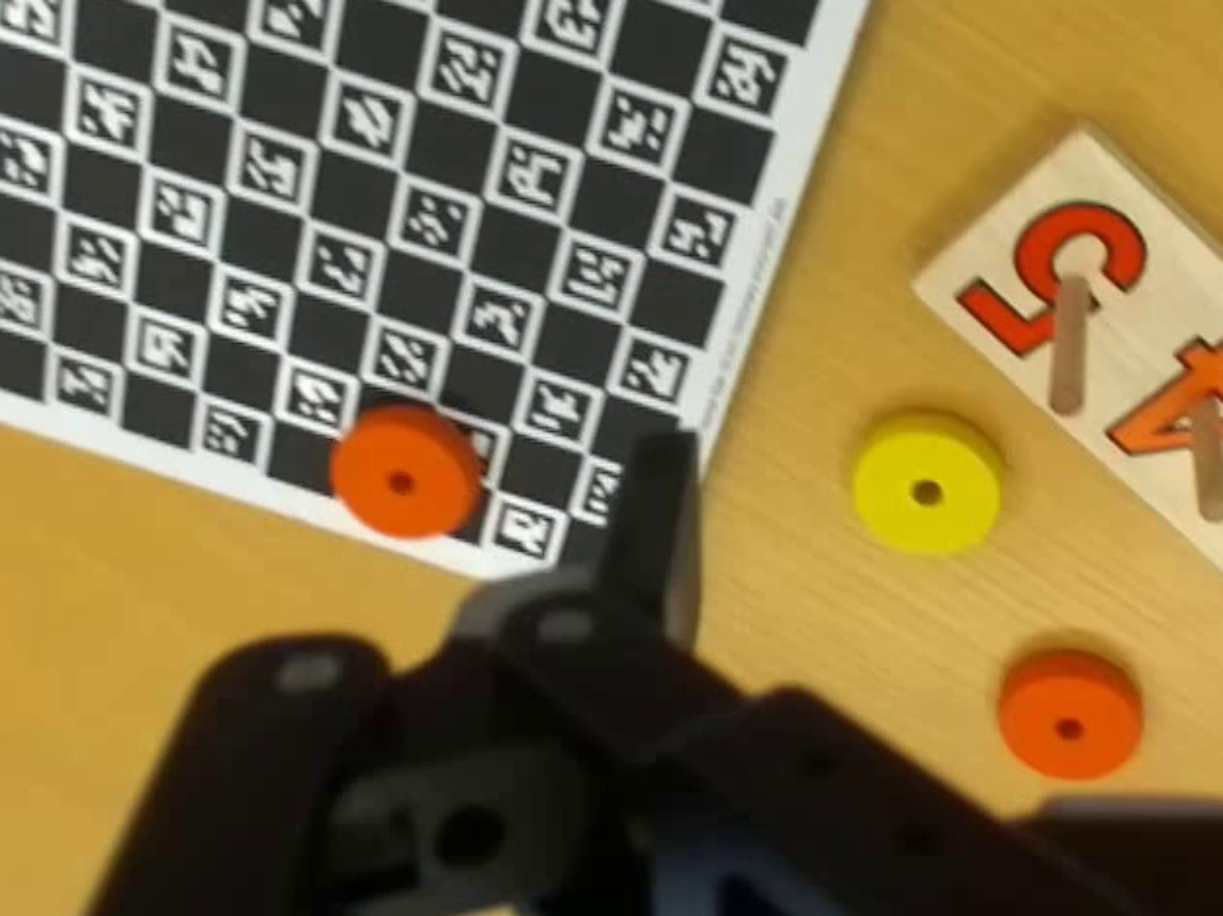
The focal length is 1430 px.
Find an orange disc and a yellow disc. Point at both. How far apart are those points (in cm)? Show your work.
Orange disc: pixel (1067, 715), depth: about 36.7 cm
Yellow disc: pixel (926, 486), depth: about 35.3 cm
Difference in the image plane: about 7.1 cm
Depth difference = 36.7 - 35.3 = 1.4 cm
Total distance = sqrt(difference in the image plane^2 + depth difference^2) = sqrt(7.1^2 + 1.4^2) = 7.2 cm
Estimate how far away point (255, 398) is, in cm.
36.6
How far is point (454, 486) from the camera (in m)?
0.359
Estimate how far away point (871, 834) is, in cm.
8.5
